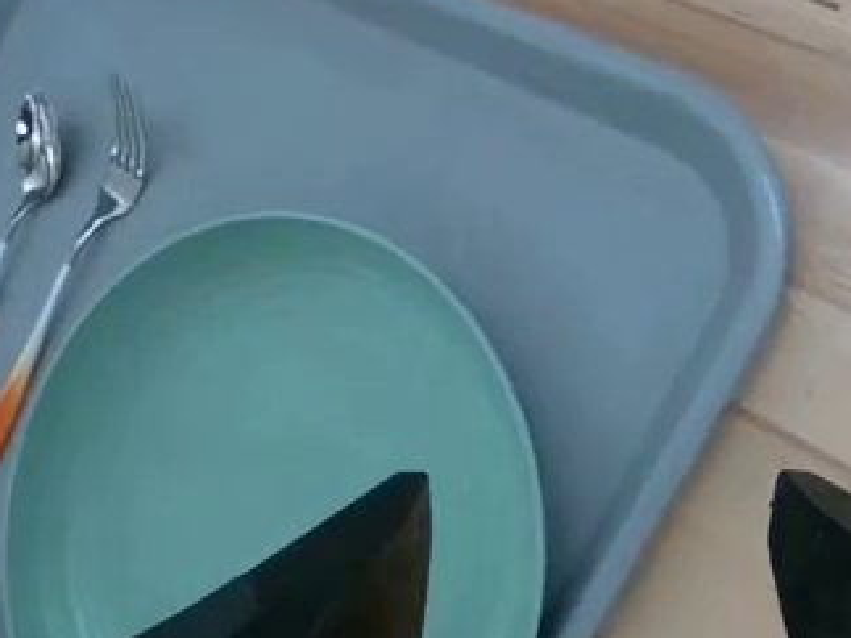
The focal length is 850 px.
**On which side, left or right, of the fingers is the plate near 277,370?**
Left, that's it.

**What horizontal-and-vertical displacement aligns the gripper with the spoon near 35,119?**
Go 252 mm left and 22 mm up.

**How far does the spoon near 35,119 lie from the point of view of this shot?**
418 mm from the camera.

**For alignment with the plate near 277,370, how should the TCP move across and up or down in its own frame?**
Shift 115 mm left and 74 mm down.

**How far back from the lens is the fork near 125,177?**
It's about 406 mm away.

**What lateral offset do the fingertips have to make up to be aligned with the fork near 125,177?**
Probably 201 mm left.

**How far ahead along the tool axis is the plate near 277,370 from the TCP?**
Estimated 242 mm.

